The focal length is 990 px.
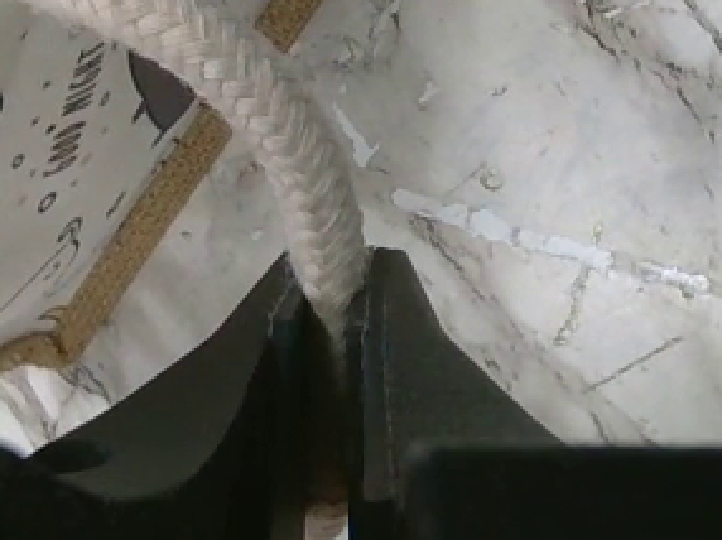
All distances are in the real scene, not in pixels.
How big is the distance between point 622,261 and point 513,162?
0.040 m

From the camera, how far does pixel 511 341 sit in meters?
0.289

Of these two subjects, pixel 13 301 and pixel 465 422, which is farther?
pixel 13 301

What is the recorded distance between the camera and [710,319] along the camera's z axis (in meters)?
0.269

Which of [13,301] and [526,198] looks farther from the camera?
[526,198]

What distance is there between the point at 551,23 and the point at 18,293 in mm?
150

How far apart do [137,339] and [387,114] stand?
0.115 meters

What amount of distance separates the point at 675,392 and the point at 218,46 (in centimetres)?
20.7

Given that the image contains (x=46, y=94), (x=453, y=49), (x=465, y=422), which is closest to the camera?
(x=465, y=422)

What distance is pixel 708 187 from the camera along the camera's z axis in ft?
0.847

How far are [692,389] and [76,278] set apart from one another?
17.8 cm

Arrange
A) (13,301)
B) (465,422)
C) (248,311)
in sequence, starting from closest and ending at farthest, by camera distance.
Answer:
(465,422) → (248,311) → (13,301)

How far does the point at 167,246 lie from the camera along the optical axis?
1.031ft

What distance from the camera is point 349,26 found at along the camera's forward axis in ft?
0.899

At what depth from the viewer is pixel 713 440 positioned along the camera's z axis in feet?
0.916

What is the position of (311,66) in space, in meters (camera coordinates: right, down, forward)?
(-0.014, -0.059, 0.281)

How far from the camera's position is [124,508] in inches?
1.80

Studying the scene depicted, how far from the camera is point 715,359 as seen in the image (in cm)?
27.2

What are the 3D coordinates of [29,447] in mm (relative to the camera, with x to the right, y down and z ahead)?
(-116, 61, 356)

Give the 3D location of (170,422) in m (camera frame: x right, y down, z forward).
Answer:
(-0.016, 0.013, 0.086)

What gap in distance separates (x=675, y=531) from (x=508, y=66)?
241 millimetres

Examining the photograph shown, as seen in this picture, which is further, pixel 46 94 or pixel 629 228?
pixel 629 228

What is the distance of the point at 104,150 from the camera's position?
0.732ft
